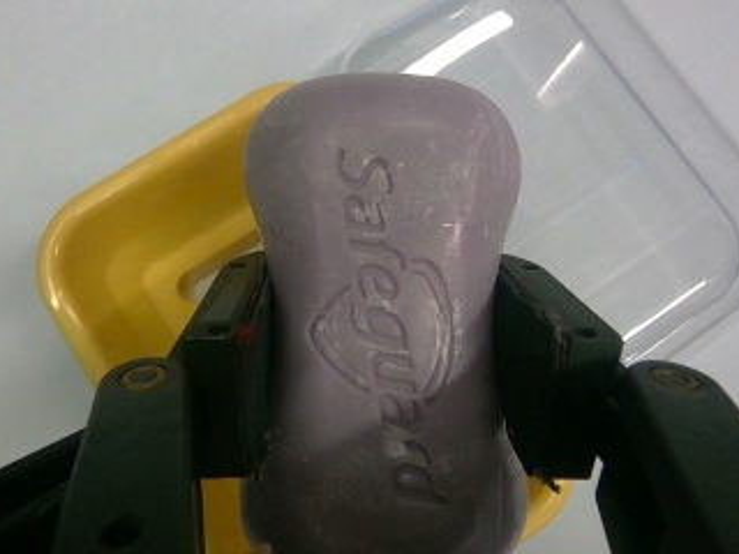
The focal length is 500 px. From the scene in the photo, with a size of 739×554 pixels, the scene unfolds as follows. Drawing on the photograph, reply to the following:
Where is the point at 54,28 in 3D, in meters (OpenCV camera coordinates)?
(-0.110, -0.087, 0.167)

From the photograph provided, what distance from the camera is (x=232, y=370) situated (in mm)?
67

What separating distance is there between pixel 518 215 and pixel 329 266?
11.2 centimetres

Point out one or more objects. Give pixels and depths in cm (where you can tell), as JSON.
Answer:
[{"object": "clear plastic lid", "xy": [606, 197]}, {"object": "yellow soap dish", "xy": [114, 266], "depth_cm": 13.9}]

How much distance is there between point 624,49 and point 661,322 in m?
0.096

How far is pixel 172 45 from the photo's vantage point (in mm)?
169

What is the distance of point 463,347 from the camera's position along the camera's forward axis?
0.076 m

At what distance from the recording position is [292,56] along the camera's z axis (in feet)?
0.564

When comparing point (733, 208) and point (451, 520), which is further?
point (733, 208)

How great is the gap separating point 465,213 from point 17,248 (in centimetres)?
15.0

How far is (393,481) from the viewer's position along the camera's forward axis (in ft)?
0.235

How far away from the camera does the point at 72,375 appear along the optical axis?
150mm

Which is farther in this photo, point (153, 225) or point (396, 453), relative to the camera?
point (153, 225)

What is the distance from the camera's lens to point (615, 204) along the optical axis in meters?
0.173

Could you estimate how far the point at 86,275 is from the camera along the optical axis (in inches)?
5.08

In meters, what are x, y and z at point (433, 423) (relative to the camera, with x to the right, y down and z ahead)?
(0.009, 0.021, 0.073)

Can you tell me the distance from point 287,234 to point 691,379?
0.059 metres
